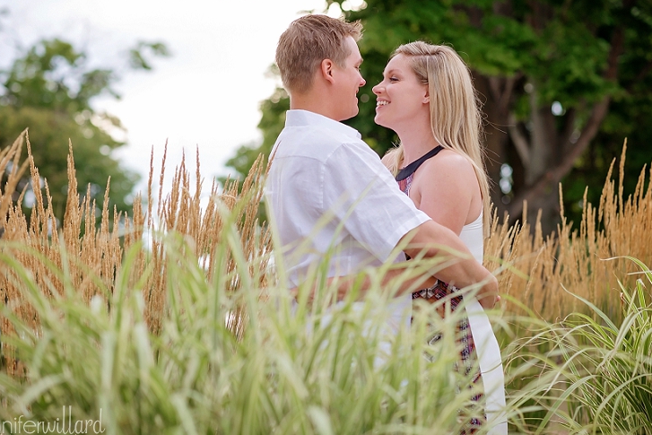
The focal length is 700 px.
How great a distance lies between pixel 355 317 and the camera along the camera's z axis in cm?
126

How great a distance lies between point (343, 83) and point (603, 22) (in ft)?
30.9

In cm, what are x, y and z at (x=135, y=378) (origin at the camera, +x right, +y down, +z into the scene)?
(-30, 25, 111)

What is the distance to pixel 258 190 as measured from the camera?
2106 millimetres

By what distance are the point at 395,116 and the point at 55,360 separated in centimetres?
141

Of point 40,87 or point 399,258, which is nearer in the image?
point 399,258

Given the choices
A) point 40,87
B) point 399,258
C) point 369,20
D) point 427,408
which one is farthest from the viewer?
point 40,87

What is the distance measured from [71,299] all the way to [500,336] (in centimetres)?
243

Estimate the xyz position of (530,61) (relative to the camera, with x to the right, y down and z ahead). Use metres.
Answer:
(2.56, -1.95, 8.76)

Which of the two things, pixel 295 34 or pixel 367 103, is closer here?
pixel 295 34

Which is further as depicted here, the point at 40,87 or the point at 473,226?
the point at 40,87

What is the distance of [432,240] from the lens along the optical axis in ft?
5.53

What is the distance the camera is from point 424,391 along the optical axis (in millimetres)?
1268

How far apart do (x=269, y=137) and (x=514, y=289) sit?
898cm

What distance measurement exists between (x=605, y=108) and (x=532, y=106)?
124 cm

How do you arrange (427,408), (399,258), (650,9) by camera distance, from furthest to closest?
1. (650,9)
2. (399,258)
3. (427,408)

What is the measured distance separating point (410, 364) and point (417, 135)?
3.80ft

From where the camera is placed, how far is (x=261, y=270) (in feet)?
7.20

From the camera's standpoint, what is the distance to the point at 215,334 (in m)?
1.20

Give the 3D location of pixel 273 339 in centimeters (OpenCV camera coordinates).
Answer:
(-9, 21, 122)

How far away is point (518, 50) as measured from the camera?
900 centimetres

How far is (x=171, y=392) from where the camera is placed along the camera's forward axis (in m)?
1.17

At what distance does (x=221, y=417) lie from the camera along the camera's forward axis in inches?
45.2
